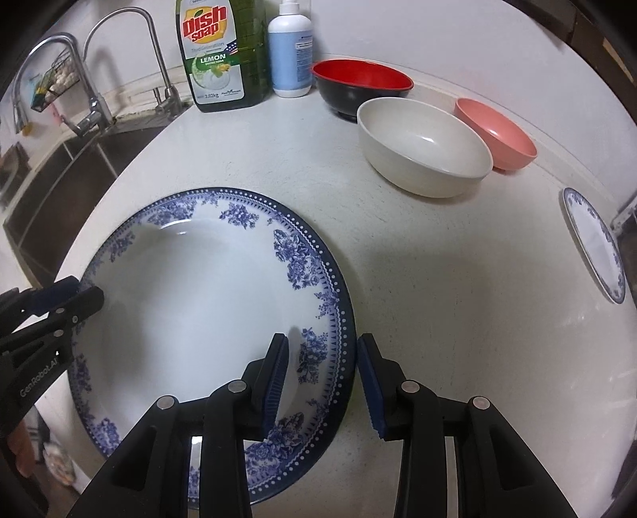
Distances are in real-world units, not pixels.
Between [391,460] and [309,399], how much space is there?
2.65 inches

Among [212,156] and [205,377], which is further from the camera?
[212,156]

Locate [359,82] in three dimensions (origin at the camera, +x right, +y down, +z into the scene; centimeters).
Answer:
(4.7, -24.2, 24.0)

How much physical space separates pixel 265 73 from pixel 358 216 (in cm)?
24.9

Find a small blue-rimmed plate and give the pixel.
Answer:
[595, 245]

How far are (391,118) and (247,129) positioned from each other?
156mm

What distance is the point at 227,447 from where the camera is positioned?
4.9 centimetres

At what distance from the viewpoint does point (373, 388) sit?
8.0 centimetres

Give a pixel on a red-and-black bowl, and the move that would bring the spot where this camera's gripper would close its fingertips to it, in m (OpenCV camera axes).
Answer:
(360, 86), offset (0.035, -0.210, 0.048)

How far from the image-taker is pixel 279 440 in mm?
94

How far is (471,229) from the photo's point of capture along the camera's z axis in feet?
0.59

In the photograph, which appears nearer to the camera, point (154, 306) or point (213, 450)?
point (213, 450)

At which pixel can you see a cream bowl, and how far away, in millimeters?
(422, 148), 213 millimeters

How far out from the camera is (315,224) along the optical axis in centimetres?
17.5

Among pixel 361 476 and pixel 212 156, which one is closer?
pixel 361 476

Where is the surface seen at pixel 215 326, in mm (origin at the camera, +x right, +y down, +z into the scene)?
(-62, 30, 132)

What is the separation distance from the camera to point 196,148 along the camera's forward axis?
220mm

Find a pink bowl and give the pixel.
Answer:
[496,134]

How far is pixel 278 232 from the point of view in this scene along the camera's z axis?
14.6 cm

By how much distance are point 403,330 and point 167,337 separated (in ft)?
0.48

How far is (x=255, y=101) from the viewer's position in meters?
0.26
